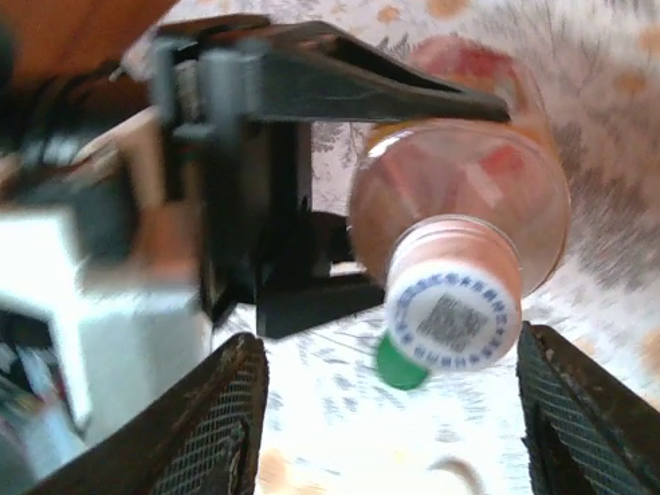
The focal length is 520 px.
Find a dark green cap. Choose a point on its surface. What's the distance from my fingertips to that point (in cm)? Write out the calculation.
Where the fingertips would meet: pixel (391, 354), depth ~ 9.6 cm
Dark green cap: pixel (395, 368), depth ~ 34.5 cm
Ahead = object depth - fingertip depth = 34.5 - 9.6 = 24.9 cm
Right of the fingertips ~ 0.8 cm
Down from the fingertips ~ 9.3 cm
Straight-line distance = sqrt(ahead**2 + right**2 + down**2) = sqrt(24.9**2 + 0.8**2 + 9.3**2) = 26.6 cm
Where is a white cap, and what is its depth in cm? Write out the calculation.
Location: (454, 271)
Edge pixels: (453, 216), (453, 370)
Size in pixels = 370 - 216 = 154 px
Physical size ~ 3.8 cm
Depth = focal length * physical size / size in pixels = 520 * 3.8 / 154 = 12.8 cm
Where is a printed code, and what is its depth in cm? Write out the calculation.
Location: (454, 322)
Edge pixels: (430, 312), (473, 337)
Size in pixels = sqrt((473 - 430)**2 + (337 - 312)**2) = 50 px
Physical size ~ 1.2 cm
Depth = focal length * physical size / size in pixels = 520 * 1.2 / 50 = 12.5 cm
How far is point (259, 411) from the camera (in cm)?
9.2
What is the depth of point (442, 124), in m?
0.155
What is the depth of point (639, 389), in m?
0.295
